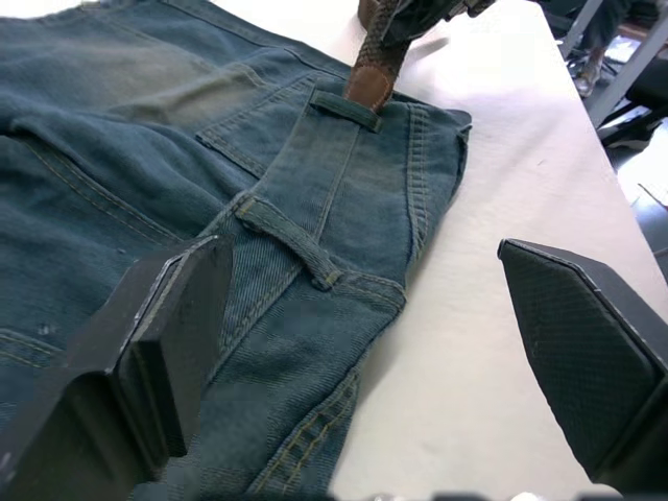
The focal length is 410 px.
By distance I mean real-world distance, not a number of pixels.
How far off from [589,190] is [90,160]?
0.345 metres

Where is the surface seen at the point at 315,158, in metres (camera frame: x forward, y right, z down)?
(0.269, -0.011, -0.059)

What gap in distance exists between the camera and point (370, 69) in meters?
0.297

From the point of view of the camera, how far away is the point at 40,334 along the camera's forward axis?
0.150m

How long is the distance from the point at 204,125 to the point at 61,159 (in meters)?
0.092

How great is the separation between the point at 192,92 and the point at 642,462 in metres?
0.305

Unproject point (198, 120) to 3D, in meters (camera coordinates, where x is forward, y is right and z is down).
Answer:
(0.271, -0.089, -0.085)

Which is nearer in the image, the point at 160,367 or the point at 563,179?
the point at 160,367

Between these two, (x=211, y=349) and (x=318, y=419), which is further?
(x=318, y=419)

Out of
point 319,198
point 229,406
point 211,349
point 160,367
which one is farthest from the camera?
point 319,198

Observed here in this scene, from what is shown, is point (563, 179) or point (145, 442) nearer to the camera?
point (145, 442)

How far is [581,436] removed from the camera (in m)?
0.072

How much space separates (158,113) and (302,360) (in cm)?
19.0

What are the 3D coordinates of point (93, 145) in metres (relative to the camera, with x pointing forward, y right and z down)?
(0.205, -0.120, -0.052)

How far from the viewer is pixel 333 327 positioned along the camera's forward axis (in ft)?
0.608

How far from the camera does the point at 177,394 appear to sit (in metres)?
0.066

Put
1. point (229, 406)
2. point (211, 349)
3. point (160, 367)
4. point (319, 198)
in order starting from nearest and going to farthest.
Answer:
1. point (160, 367)
2. point (211, 349)
3. point (229, 406)
4. point (319, 198)

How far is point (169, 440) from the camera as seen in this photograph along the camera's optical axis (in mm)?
68

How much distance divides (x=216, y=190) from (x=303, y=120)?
0.100 m

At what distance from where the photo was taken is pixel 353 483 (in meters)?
0.158

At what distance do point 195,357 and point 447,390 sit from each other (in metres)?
0.146

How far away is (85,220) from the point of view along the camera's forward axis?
190 millimetres

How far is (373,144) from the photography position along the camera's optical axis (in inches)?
11.58
